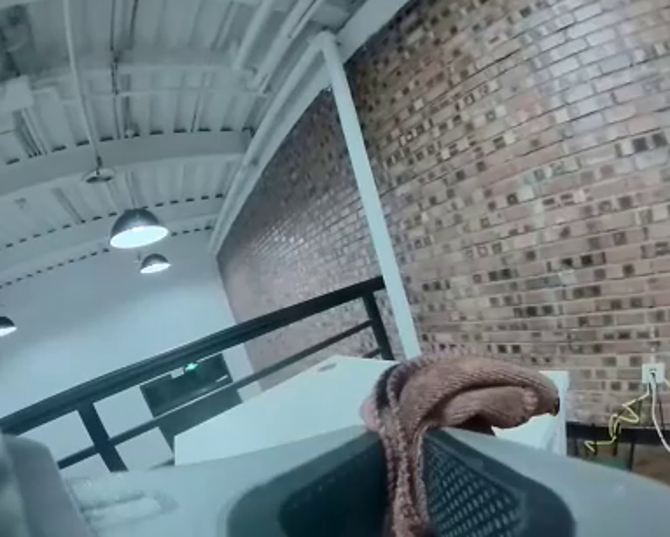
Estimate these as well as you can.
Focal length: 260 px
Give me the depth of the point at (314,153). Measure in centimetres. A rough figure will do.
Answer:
197
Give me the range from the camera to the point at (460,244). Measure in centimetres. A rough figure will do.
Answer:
112
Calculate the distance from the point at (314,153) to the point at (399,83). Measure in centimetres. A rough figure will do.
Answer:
90
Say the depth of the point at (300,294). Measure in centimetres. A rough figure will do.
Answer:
271
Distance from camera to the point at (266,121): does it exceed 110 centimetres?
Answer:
yes
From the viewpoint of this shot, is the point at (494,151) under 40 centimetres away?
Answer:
no
